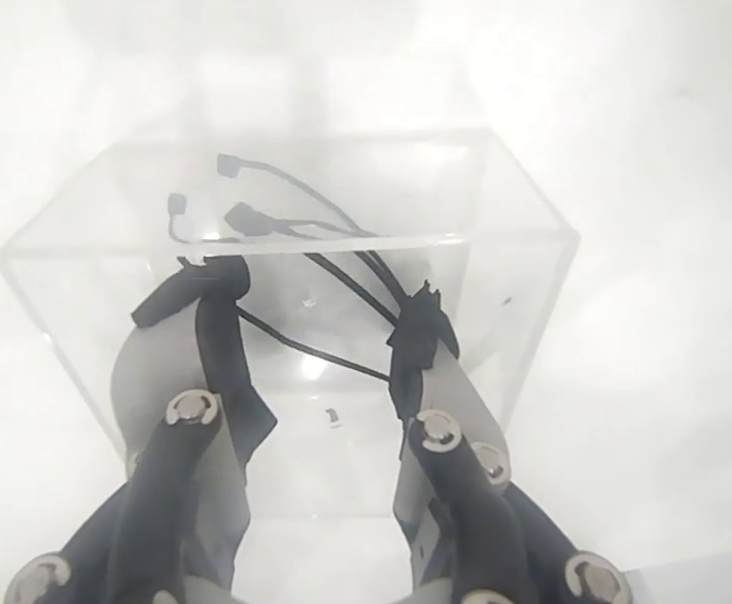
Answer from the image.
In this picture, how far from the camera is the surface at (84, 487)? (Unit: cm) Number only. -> 19.4
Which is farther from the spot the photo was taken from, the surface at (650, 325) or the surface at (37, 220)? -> surface at (650, 325)
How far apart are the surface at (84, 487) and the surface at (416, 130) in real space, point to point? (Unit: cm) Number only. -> 20.5
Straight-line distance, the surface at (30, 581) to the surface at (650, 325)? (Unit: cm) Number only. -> 16.6
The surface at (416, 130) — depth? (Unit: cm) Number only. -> 10.8
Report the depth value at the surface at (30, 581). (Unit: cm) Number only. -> 6.5
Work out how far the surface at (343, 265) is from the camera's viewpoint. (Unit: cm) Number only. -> 13.0
